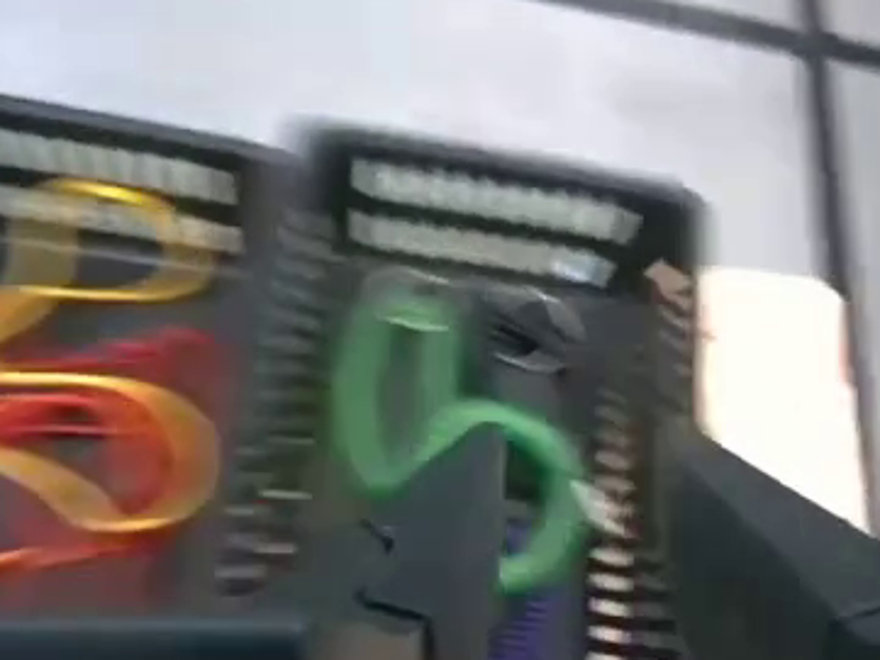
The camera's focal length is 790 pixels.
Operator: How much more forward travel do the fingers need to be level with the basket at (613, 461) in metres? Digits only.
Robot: 0.101
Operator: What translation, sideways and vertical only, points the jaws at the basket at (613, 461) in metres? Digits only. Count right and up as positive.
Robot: (0.016, -0.062)
